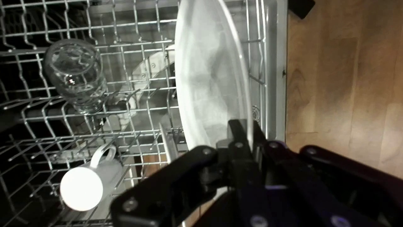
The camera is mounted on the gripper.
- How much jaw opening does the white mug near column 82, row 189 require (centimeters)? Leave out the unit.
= 7.6
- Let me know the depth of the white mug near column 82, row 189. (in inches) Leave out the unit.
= 17.4
